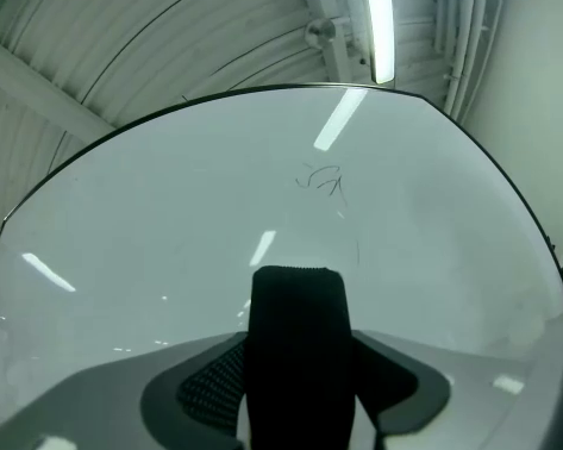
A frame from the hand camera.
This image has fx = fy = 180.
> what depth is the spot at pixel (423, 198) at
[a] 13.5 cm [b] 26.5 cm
a
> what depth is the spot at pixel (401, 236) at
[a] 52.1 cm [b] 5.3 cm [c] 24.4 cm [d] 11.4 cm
d
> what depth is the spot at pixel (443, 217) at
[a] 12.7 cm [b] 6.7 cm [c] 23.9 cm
a
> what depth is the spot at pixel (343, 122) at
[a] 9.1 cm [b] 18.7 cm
b
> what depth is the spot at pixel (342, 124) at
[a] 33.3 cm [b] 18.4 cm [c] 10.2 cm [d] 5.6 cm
b
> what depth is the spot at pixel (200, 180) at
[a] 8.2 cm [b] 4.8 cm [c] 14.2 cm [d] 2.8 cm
c
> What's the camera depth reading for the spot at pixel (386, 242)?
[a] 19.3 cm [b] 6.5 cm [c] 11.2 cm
c
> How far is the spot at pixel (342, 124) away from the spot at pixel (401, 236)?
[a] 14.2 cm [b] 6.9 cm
a
